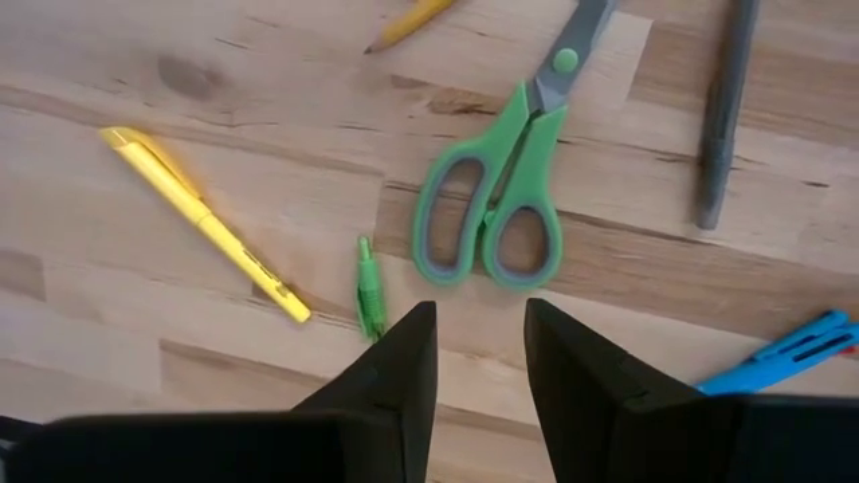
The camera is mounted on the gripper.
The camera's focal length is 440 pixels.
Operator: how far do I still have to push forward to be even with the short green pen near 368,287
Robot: 10.9 centimetres.
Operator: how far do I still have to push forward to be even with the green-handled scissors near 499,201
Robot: 10.3 centimetres.
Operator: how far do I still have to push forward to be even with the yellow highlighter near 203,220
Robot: 11.7 centimetres.
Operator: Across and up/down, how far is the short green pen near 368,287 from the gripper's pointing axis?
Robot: Left by 4.8 centimetres, then down by 4.6 centimetres.
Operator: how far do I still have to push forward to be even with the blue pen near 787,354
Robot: 9.1 centimetres.
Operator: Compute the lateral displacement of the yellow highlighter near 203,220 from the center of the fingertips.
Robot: Left by 13.3 centimetres.
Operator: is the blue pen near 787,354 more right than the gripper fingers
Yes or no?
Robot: Yes.
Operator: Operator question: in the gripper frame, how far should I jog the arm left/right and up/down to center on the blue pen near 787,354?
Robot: Right by 16.8 centimetres, then down by 7.6 centimetres.
